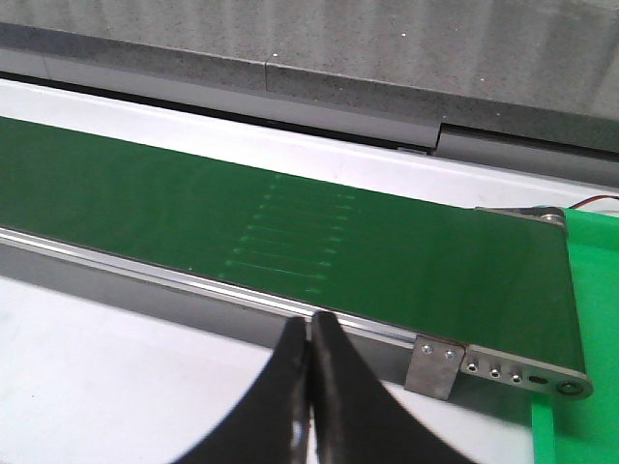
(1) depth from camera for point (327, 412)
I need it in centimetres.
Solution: Approximately 7.8 cm.
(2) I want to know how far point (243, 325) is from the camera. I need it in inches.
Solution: Approximately 15.6 in.
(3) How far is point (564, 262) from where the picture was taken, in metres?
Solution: Approximately 0.391 m.
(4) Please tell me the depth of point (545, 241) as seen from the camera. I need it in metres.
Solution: Approximately 0.409 m.
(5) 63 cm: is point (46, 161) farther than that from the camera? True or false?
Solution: False.
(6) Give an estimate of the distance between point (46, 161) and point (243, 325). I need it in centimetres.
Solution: Approximately 26.7 cm.
